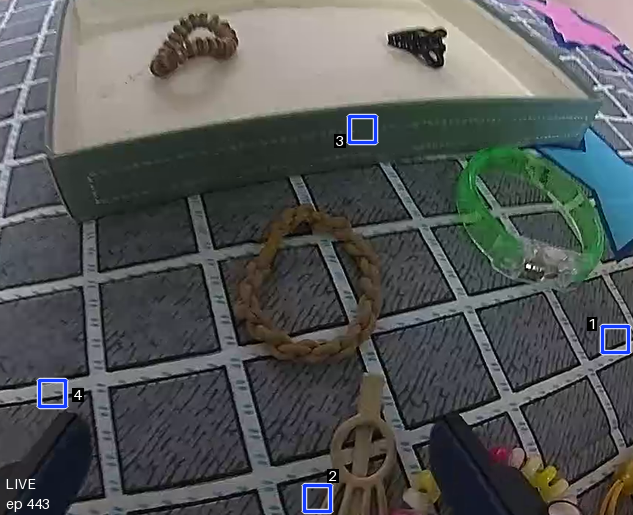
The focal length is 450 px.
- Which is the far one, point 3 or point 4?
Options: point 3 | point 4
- point 3
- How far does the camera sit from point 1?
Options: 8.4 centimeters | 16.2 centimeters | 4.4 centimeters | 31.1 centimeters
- 16.2 centimeters
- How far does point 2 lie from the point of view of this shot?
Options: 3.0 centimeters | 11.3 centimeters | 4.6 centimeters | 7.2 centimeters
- 11.3 centimeters
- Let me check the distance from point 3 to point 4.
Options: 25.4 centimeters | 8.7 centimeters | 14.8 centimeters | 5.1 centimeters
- 14.8 centimeters
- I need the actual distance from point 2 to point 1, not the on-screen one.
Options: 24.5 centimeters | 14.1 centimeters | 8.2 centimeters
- 14.1 centimeters
